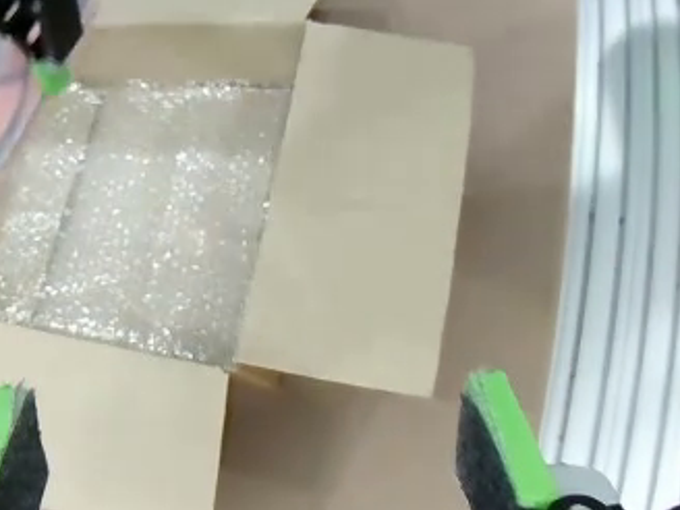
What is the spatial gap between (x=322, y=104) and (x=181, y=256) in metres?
0.179

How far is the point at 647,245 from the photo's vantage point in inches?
26.47

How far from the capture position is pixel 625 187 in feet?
2.272

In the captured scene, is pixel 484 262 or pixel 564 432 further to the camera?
pixel 564 432

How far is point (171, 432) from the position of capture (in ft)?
1.517

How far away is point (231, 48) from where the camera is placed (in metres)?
0.576

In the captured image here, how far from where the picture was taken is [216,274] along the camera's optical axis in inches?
22.57

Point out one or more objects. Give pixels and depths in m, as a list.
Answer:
- box (349,210): 0.475 m

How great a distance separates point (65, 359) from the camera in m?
0.482

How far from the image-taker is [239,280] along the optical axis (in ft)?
1.858

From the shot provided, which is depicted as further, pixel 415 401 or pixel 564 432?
pixel 564 432

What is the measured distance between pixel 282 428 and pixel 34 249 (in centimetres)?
26.4

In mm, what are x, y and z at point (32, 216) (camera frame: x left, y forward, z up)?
(264, 608, 31)

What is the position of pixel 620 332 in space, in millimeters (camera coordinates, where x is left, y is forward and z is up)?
(-257, 653, -73)

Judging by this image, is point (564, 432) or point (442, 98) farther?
point (564, 432)

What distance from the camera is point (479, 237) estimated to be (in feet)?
1.822

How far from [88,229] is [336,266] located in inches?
10.36

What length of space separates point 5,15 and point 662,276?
0.587m
